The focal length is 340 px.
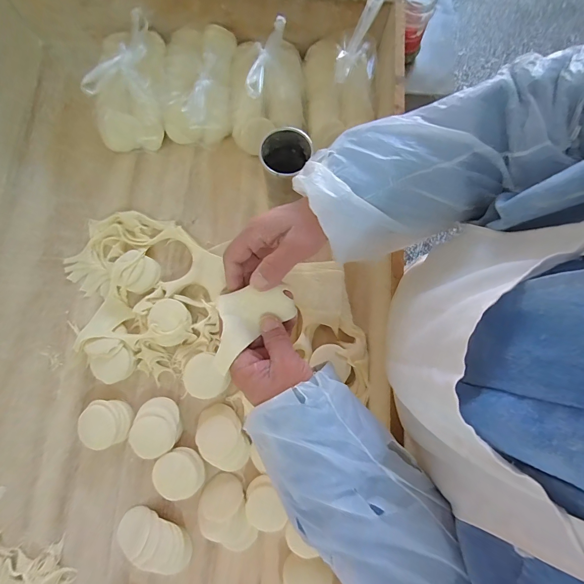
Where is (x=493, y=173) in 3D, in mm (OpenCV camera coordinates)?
(178, -105, 296)

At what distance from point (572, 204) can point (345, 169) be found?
0.169m

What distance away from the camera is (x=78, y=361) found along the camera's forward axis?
51.0 centimetres

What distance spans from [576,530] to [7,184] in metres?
0.784

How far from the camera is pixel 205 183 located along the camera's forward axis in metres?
0.579

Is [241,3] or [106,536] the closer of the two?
[106,536]

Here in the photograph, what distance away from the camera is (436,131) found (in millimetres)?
284

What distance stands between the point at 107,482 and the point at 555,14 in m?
2.486

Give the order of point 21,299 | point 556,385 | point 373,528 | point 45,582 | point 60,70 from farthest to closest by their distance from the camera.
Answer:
point 60,70, point 21,299, point 45,582, point 373,528, point 556,385

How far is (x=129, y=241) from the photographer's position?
1.763ft

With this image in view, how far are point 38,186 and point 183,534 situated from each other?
1.908 feet

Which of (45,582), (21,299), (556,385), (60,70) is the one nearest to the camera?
(556,385)

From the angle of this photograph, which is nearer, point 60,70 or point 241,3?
point 241,3

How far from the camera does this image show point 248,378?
289 mm

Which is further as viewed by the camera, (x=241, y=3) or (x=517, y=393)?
(x=241, y=3)

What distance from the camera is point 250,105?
0.542 meters

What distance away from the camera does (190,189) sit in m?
0.573

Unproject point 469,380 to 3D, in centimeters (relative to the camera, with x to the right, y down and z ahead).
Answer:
(11.7, 5.9, 22.1)

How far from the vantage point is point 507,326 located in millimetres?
198

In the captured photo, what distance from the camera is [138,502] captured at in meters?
0.478

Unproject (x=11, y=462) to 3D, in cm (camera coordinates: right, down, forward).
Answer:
(-39.9, 24.3, 47.7)

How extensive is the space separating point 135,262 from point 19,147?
12.17 inches

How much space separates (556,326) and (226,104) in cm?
54.6
